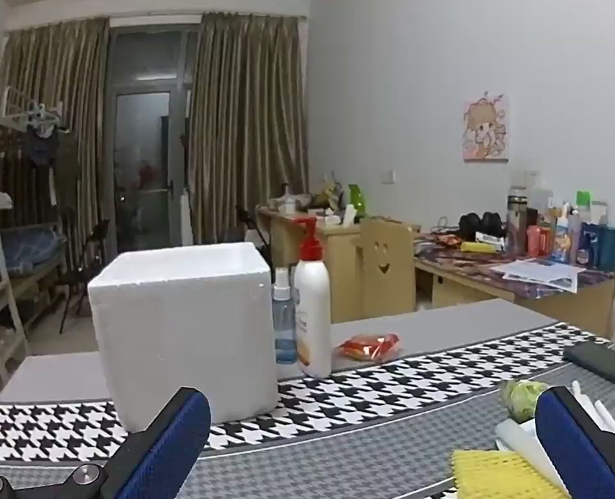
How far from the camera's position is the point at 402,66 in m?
2.235

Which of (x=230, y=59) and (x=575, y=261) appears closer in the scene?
(x=575, y=261)

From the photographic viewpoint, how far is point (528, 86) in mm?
1339

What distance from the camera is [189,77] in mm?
3686

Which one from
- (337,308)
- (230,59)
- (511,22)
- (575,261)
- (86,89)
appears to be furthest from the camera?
(230,59)

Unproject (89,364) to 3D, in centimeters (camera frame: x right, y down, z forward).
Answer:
(-33.3, 16.1, 50.8)

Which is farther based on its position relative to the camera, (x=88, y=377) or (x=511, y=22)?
(x=511, y=22)

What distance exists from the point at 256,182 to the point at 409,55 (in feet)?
7.040

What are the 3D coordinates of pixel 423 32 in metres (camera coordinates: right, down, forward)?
(0.626, -1.280, 1.983)

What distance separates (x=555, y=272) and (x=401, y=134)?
5.084 feet

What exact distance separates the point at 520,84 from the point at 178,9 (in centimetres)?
348.6

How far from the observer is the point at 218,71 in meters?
3.610

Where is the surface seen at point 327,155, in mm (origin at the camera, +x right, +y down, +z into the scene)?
(169, -844, 3466)

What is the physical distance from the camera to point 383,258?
54.76 inches

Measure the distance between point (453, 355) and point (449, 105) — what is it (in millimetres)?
1682

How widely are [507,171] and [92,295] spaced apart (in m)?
1.627

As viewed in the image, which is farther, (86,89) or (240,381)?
(86,89)

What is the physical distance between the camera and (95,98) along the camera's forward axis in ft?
10.670

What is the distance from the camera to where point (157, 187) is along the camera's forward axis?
378.2 cm

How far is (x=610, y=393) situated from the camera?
36.0 cm

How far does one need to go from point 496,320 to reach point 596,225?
0.754 metres

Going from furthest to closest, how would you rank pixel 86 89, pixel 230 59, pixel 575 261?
pixel 230 59 → pixel 86 89 → pixel 575 261

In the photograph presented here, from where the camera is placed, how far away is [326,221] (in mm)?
2269
